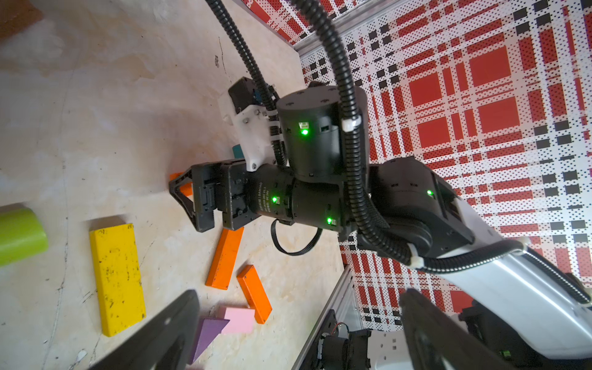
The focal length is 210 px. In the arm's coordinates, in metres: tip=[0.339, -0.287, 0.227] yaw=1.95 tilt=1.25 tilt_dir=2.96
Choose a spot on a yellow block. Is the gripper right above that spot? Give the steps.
Yellow block: pixel (120, 293)
Going straight down, the gripper lands at: (116, 298)
Gap right in the image ≈ 0.001 m
Gap up in the image ≈ 0.004 m
Image right, in the arm's axes = (cos(yaw), sin(yaw)) = (cos(1.95), sin(1.95)) = (-0.370, 0.929)
Image up, in the arm's axes = (-sin(yaw), cos(yaw)) = (-0.929, -0.370)
Move = gap right * image right + gap up * image up = 0.001 * (-0.370, 0.929) + 0.004 * (-0.929, -0.370) = (-0.004, -0.001) m
Goal = tip + move = (0.339, -0.287) + (-0.004, -0.001) = (0.335, -0.288) m
Distance to move = sqrt((-0.004)^2 + (-0.001)^2) = 0.004 m
Lined up (within 0.02 m)? 0.004 < 0.02, so yes
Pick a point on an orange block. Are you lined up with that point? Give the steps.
Orange block: pixel (249, 281)
Going straight down, the gripper lands at: (116, 298)
Gap right in the image ≈ 0.170 m
Gap up in the image ≈ 0.019 m
Image right, in the arm's axes = (cos(yaw), sin(yaw)) = (cos(1.95), sin(1.95)) = (-0.370, 0.929)
Image up, in the arm's axes = (-sin(yaw), cos(yaw)) = (-0.929, -0.370)
Move = gap right * image right + gap up * image up = 0.170 * (-0.370, 0.929) + 0.019 * (-0.929, -0.370) = (-0.081, 0.151) m
Goal = tip + move = (0.339, -0.287) + (-0.081, 0.151) = (0.258, -0.136) m
Distance to move = sqrt((-0.081)^2 + 0.151^2) = 0.171 m
Lined up (within 0.02 m)? 0.171 >= 0.02, so no
